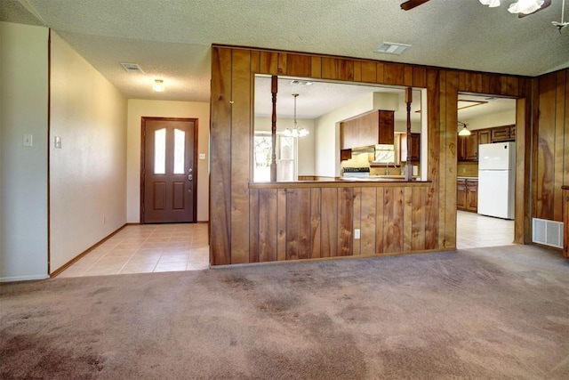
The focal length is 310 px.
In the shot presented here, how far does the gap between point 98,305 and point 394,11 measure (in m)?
3.40

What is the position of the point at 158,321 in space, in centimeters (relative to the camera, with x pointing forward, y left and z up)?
(216, 87, -91)

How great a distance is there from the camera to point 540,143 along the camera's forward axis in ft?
14.6

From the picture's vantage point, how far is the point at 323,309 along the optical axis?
235cm

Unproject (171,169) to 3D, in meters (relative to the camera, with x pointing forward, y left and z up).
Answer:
(6.11, 2.22, 0.40)

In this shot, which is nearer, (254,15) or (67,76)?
(254,15)

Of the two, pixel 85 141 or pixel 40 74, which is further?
pixel 85 141

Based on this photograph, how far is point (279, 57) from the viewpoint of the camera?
139 inches

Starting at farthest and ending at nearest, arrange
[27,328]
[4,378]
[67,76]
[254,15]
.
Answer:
[67,76], [254,15], [27,328], [4,378]

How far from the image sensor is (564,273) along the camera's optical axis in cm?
323

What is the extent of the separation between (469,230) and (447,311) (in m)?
3.99

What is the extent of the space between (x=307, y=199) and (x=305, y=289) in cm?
118

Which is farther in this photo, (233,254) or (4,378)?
(233,254)

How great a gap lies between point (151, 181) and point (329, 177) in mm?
3779

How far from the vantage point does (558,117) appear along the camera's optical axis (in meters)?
4.23

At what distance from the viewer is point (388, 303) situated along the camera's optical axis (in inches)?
96.7

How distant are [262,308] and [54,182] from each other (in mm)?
2421

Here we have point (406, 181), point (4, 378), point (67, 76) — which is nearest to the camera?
point (4, 378)

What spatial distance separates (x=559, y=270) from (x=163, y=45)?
16.0 feet

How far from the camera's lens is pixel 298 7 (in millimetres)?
2627

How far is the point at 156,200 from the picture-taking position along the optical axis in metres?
6.09

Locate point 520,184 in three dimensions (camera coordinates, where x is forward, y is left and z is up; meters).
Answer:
(4.55, -3.45, 0.08)

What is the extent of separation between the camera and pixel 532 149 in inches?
178
